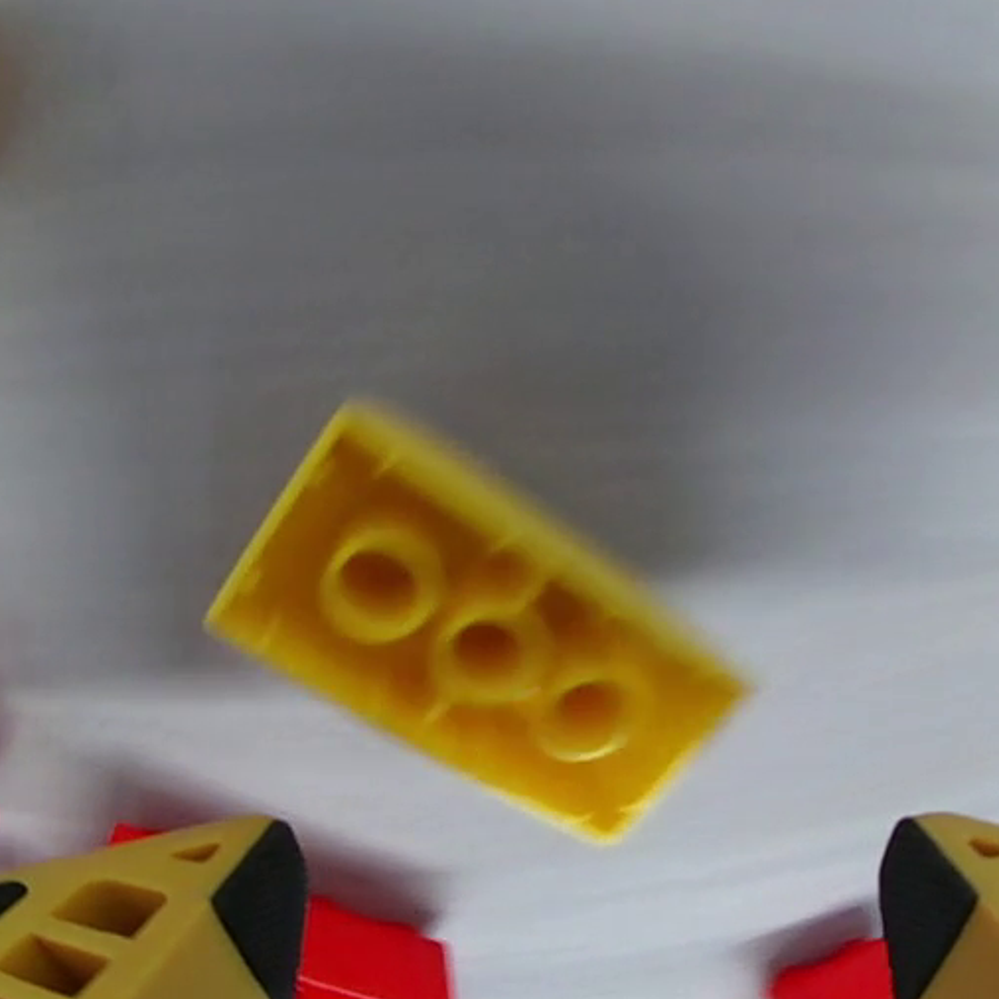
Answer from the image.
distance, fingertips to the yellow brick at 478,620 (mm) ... 35
